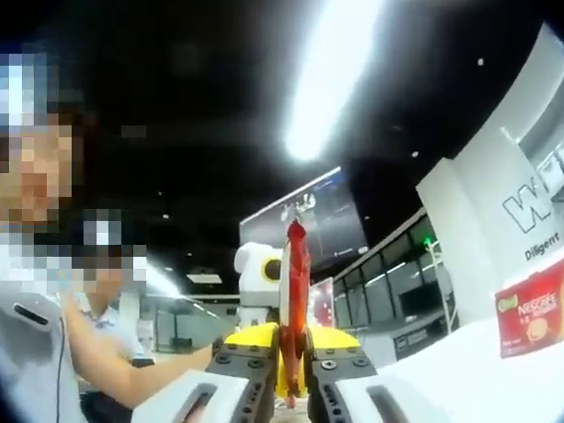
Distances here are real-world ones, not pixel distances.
- range the spot at [345, 272] to the spot at [287, 104]: 4.55 m
- range the spot at [379, 126] to the spot at [434, 78]: 0.88 m
- the spot at [434, 78] depth: 1.39 m
- 3D dist the spot at [356, 127] to the spot at [431, 330]: 2.38 m
- range to the spot at [431, 330]: 1.60 m
- the spot at [218, 93] camera distance: 1.66 m
- distance from camera to the spot at [345, 272]: 5.16 m
- the spot at [287, 104] depth from viewpoint: 1.80 m
